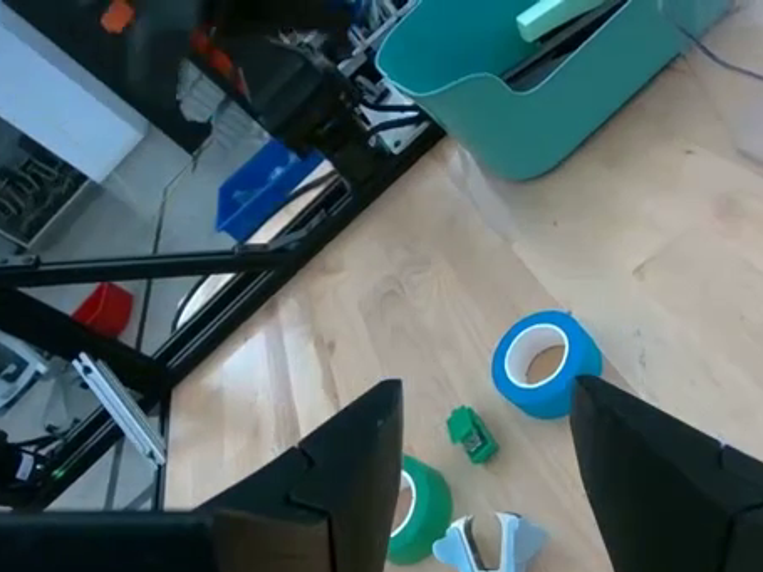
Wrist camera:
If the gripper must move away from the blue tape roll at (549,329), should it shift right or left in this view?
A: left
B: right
A
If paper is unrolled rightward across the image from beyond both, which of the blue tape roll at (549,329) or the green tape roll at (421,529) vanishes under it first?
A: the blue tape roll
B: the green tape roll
B
